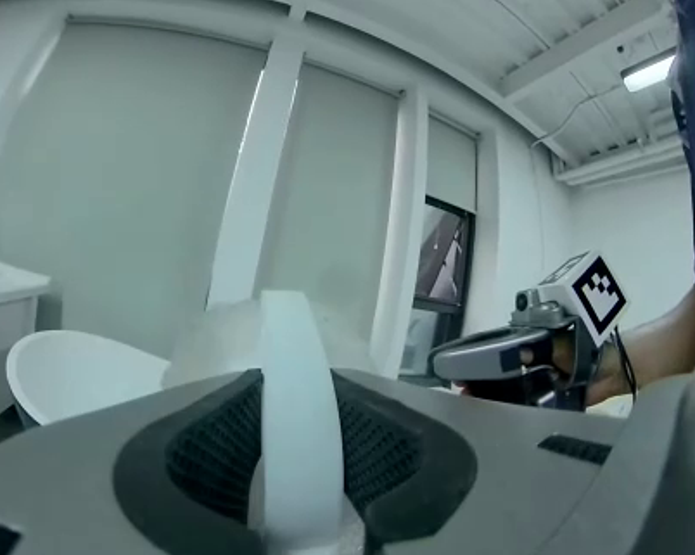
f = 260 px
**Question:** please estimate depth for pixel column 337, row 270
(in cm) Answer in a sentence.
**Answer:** From the viewpoint of this photo, pixel column 337, row 270 is 153.8 centimetres away.

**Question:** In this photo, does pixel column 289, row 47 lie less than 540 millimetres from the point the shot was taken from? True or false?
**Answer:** False

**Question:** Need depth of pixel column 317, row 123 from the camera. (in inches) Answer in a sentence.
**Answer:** In camera coordinates, pixel column 317, row 123 has a depth of 56.9 inches.

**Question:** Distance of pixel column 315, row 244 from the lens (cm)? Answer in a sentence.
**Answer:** Pixel column 315, row 244 lies at roughly 146.7 centimetres from the camera.

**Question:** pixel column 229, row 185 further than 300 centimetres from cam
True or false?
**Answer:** False

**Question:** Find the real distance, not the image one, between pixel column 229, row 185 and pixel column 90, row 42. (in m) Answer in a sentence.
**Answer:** The direct distance between pixel column 229, row 185 and pixel column 90, row 42 works out to 1.444 metres.

